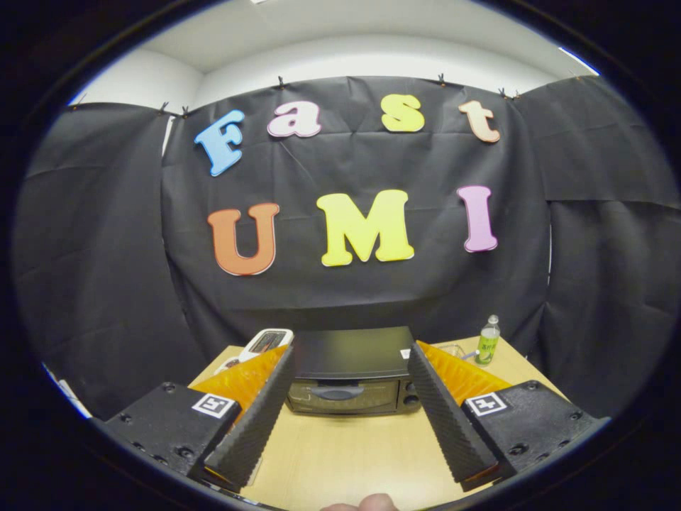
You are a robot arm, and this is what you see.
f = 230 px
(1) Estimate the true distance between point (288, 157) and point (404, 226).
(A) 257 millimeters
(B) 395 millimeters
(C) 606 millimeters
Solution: C
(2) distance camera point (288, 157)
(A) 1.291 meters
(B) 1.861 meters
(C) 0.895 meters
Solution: C
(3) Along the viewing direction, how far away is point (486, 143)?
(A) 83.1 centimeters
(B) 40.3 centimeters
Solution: A
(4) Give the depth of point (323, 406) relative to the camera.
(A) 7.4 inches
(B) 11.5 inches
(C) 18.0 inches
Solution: C
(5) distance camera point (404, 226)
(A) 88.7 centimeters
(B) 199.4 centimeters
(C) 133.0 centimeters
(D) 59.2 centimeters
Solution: A
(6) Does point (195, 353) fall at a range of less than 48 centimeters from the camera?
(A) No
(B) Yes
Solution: A
